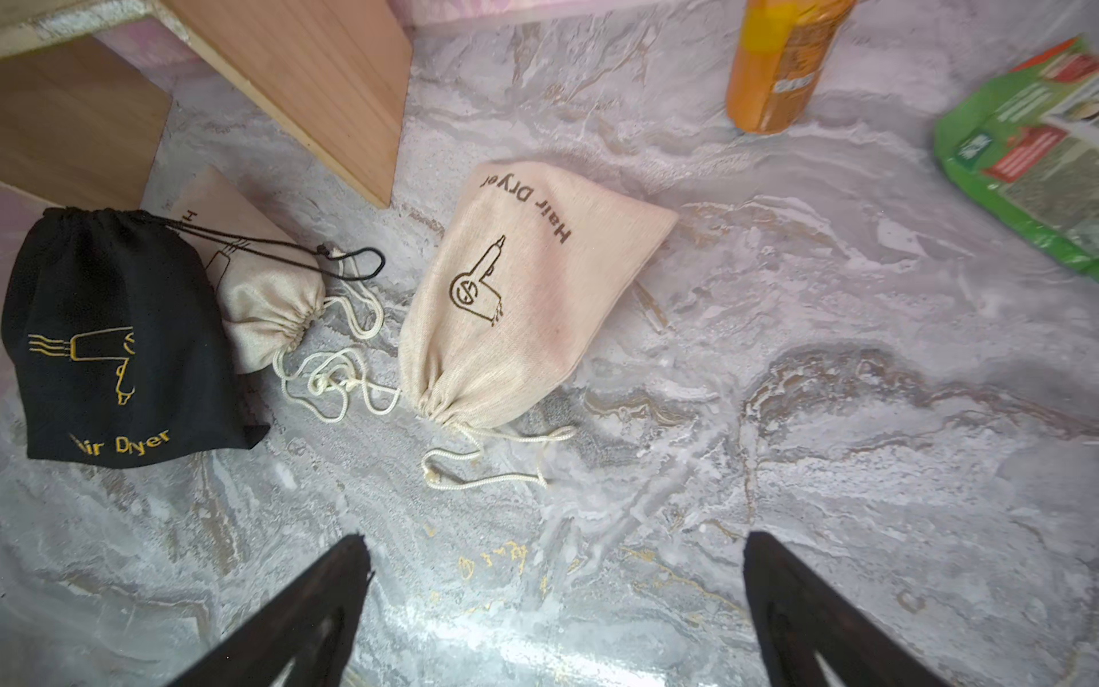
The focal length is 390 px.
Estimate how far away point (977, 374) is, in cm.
26.2
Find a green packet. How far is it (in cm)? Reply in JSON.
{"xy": [1001, 168], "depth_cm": 27.7}
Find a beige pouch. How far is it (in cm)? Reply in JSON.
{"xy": [547, 247], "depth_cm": 28.4}
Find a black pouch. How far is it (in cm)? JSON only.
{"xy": [116, 344], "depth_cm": 32.2}
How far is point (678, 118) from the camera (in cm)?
35.8
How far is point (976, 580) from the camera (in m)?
0.239
